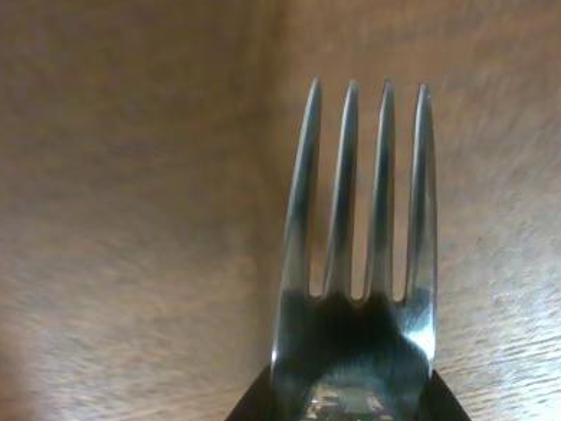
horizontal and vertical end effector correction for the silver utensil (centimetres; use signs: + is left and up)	[-0.2, +1.7]
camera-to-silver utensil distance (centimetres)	8.1
